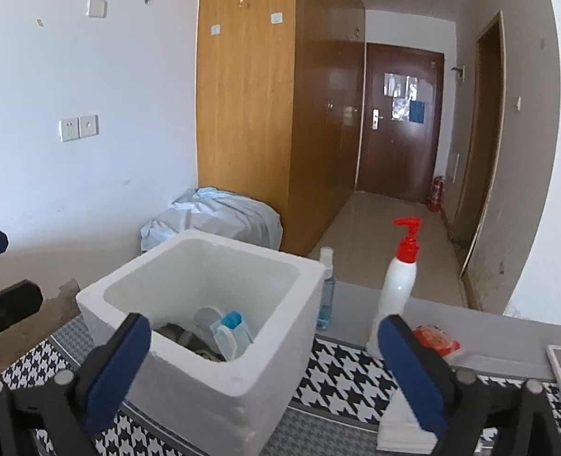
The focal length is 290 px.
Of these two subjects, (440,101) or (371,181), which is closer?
(440,101)

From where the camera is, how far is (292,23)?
111.6cm

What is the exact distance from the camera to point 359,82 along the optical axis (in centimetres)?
298.6

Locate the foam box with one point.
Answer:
(263,403)

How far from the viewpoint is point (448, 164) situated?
118.85 inches

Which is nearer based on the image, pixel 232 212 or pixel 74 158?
pixel 74 158

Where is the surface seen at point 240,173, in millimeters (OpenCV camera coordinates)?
(-217, -299, 1544)

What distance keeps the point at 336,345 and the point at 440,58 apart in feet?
12.417

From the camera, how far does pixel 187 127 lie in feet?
4.812

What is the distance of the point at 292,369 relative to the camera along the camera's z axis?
24.4cm

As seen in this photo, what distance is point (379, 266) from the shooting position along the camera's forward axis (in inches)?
80.81

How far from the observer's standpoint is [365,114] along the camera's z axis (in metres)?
3.385

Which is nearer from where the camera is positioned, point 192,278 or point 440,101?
point 192,278

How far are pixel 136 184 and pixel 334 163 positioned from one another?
163.1cm

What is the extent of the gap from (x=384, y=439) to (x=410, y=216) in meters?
3.166

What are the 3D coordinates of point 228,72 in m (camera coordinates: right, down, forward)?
(-0.263, -0.823, 1.334)

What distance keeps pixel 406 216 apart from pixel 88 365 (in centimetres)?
334.3

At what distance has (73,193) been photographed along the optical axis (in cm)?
92.1
